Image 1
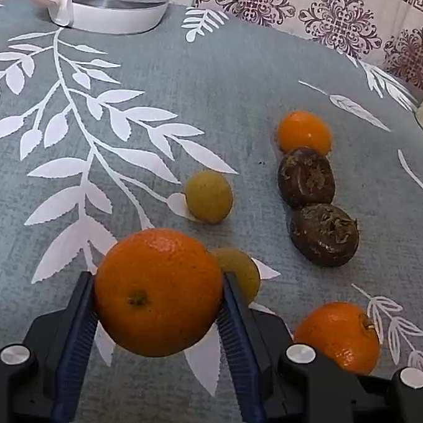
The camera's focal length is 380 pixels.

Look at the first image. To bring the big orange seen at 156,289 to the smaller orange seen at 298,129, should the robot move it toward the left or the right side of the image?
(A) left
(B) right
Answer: (B)
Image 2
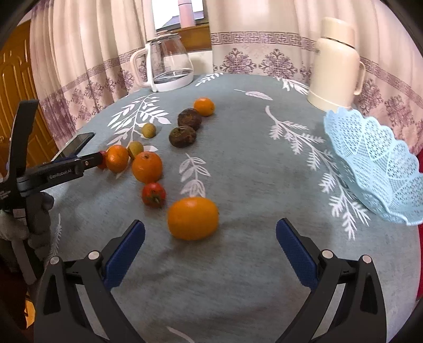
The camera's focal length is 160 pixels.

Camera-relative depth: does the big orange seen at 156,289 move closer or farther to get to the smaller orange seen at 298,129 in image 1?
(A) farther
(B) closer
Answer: (A)
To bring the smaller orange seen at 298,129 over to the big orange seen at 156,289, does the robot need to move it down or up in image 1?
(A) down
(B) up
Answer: (A)
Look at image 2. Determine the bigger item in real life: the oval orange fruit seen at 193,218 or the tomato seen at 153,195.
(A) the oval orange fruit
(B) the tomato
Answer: (A)
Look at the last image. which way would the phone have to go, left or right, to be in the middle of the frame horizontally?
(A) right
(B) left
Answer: (A)
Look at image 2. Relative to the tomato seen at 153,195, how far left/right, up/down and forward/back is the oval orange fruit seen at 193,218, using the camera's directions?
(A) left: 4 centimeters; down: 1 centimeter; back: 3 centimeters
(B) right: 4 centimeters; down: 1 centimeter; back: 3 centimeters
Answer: (B)
